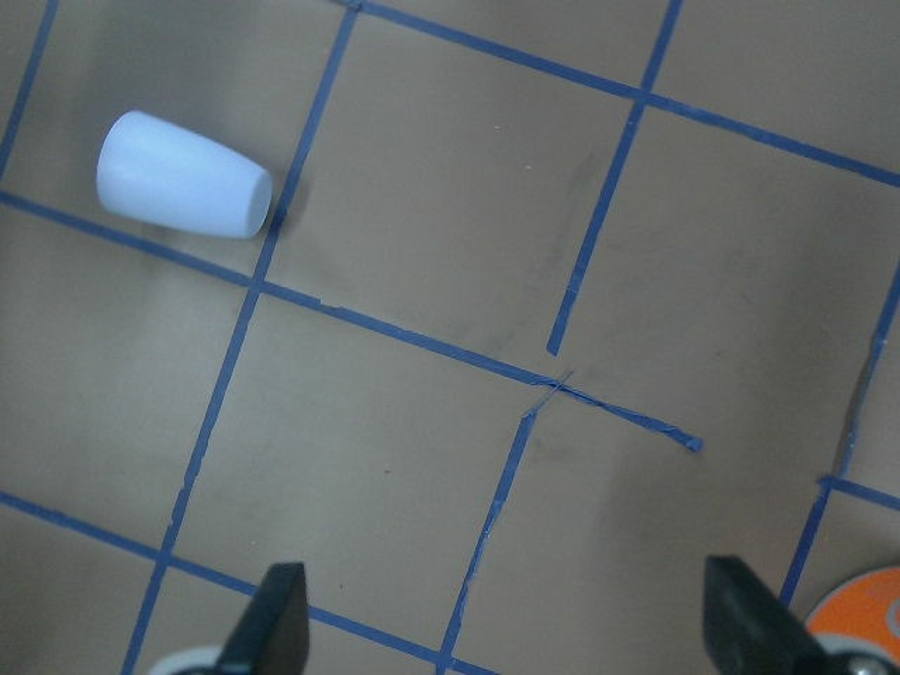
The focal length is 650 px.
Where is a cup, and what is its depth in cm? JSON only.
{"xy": [163, 175], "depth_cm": 46.3}
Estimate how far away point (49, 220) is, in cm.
54.0
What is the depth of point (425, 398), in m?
0.524
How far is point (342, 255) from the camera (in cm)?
52.8
